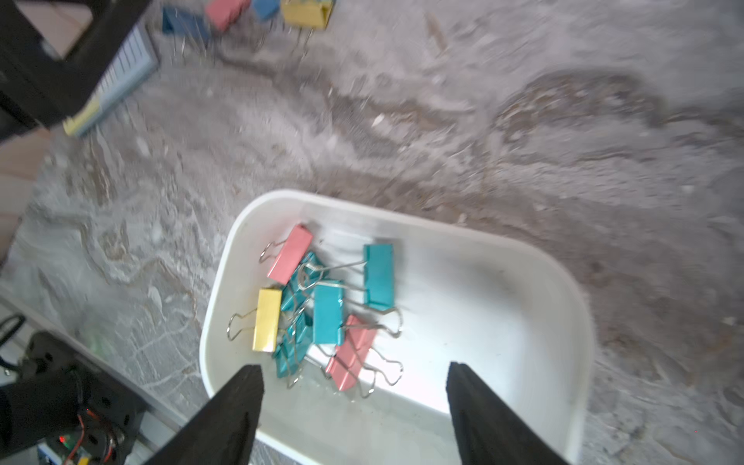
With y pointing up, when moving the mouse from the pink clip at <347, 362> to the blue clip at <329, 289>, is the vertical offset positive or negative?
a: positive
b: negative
a: positive

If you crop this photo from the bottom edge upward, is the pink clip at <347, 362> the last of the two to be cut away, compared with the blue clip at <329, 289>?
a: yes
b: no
b: no

